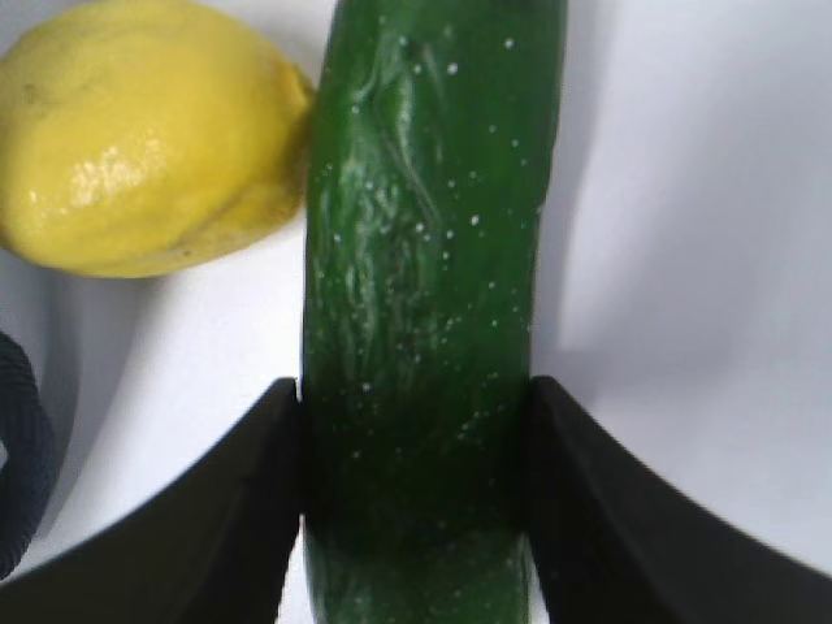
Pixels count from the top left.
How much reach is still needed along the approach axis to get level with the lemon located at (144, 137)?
roughly 1.4 cm
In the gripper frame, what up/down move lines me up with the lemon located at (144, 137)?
up by 5.1 cm
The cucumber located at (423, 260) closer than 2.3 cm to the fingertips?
nope
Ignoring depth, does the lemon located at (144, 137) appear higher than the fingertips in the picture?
yep
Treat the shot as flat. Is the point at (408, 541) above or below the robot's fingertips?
below
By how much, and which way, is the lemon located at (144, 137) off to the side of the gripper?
left by 4.6 cm
